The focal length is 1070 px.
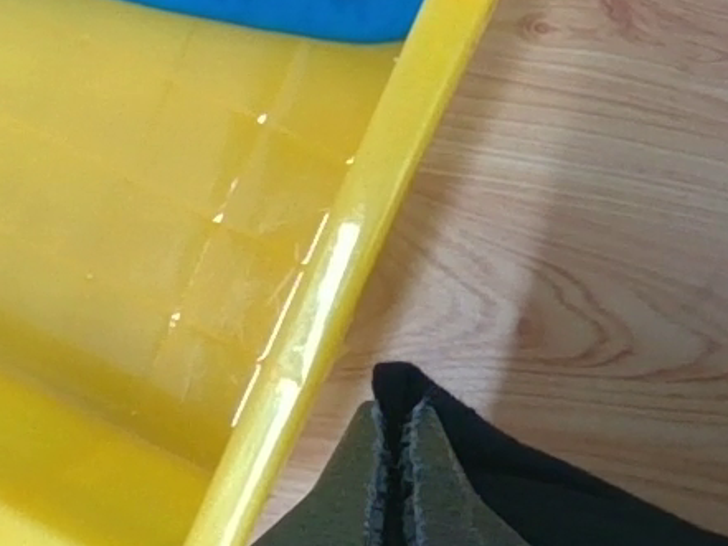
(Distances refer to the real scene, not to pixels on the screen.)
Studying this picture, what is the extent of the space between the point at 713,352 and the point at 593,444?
3.8cm

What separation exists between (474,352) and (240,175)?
75 mm

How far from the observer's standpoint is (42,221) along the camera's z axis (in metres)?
0.286

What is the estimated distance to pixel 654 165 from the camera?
26.1 cm

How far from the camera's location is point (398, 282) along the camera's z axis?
0.273 m

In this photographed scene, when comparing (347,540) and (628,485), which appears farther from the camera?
(628,485)

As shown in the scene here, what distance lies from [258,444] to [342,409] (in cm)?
6.3

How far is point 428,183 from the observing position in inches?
10.65

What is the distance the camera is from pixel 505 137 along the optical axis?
0.267 m

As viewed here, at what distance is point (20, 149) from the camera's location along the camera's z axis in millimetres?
286

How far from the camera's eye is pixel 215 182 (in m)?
0.278

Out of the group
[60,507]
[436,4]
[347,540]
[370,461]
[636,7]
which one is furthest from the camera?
[636,7]

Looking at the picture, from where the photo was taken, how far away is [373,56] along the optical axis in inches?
10.57

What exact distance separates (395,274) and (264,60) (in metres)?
0.063

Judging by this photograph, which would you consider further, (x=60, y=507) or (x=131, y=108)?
(x=131, y=108)

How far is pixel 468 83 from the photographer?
0.268 metres

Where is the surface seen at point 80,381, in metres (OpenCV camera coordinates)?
(-0.075, 0.029, 0.287)

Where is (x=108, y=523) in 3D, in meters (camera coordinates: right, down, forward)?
(-0.056, 0.055, 0.236)

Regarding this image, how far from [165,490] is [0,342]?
0.215 ft

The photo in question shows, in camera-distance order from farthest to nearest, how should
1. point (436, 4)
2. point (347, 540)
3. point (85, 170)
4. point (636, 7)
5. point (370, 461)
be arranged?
point (85, 170), point (636, 7), point (436, 4), point (370, 461), point (347, 540)

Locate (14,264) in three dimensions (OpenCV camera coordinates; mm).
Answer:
(-93, -2, 288)

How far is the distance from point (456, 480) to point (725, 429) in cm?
16.6

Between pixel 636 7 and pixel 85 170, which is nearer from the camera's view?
pixel 636 7
